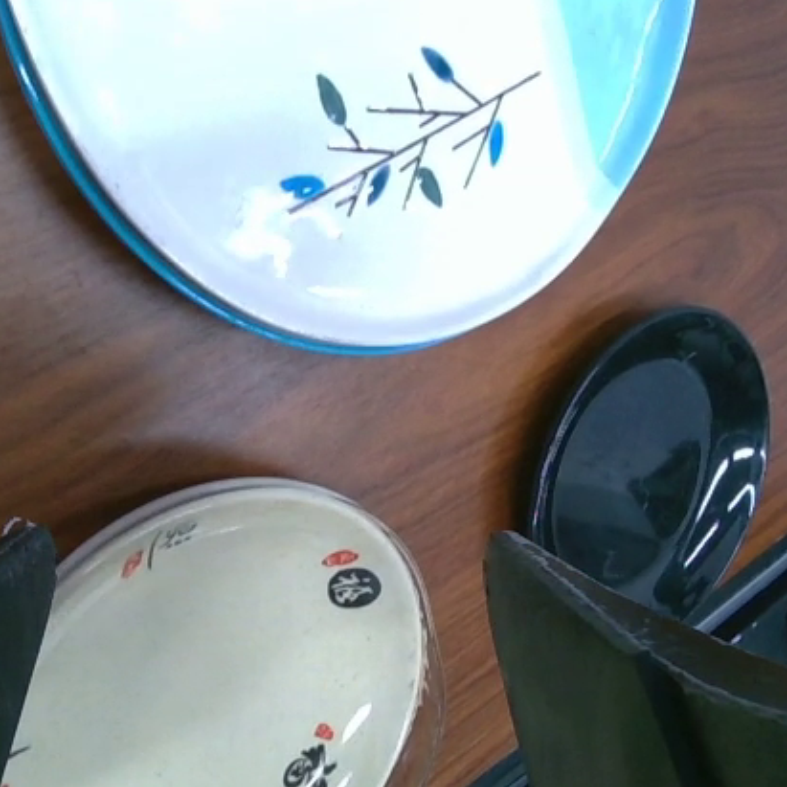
(1) Robot, how far are your fingertips from the black plate located at (652, 468)?
Solution: about 9.5 inches
